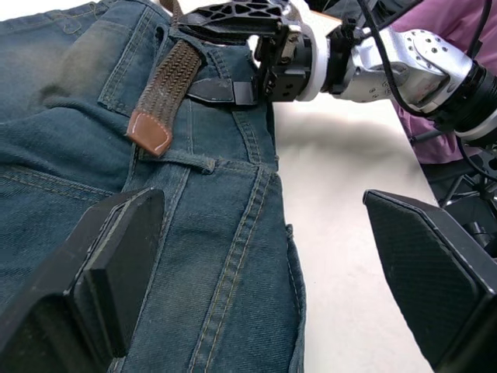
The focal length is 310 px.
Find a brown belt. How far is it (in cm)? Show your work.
Pixel: (154, 113)
Edge pixels: (144, 88), (180, 102)
Size in the image = √((180 − 144)² + (102 − 88)²) = 39 px
Physical size ≈ 3.0 cm
Depth = focal length × physical size / size in the image = 310 × 3.0 / 39 = 23.8 cm
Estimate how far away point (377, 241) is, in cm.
9.8
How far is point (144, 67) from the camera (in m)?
0.287
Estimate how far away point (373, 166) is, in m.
0.325
